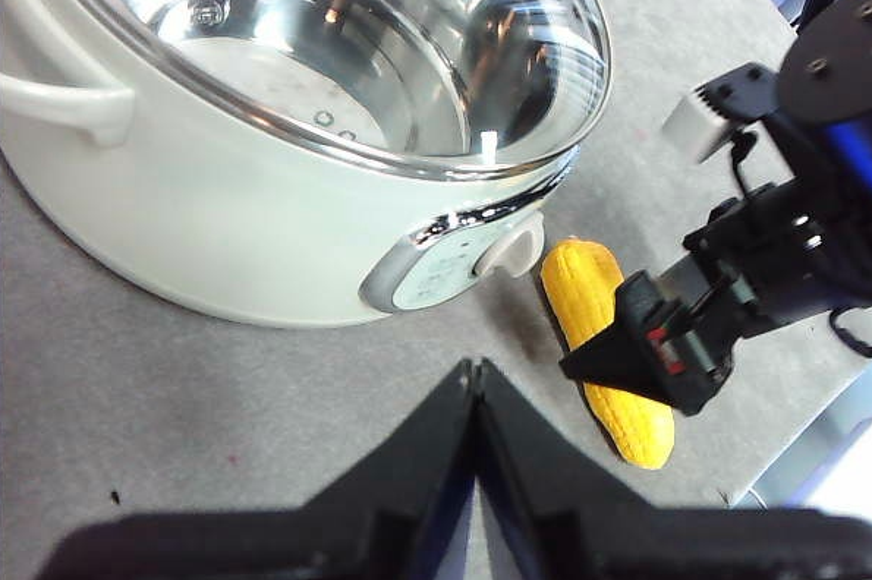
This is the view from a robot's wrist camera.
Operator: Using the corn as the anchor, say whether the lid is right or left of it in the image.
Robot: left
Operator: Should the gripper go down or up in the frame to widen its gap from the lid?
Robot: down
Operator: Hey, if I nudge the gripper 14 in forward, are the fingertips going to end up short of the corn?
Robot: no
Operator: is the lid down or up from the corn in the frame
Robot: up
